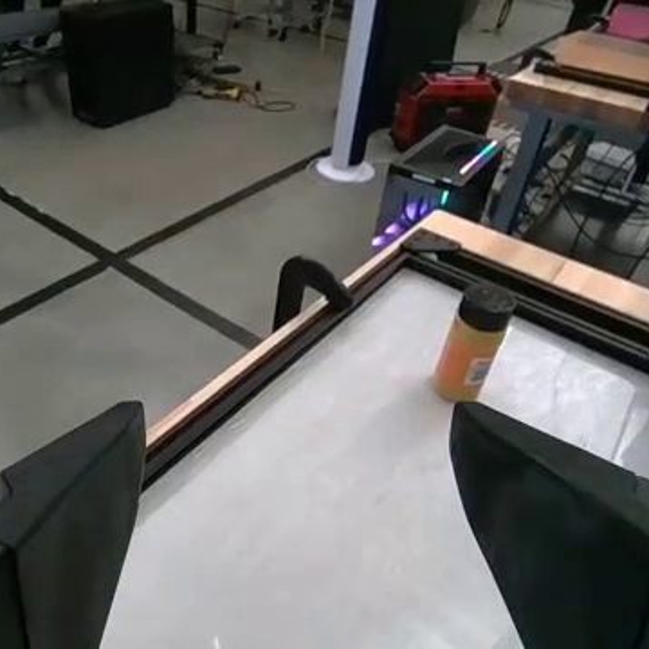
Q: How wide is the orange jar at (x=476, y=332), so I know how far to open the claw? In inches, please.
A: 1.8
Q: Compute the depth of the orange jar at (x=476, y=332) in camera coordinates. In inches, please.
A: 20.4
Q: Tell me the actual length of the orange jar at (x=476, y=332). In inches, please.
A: 4.5
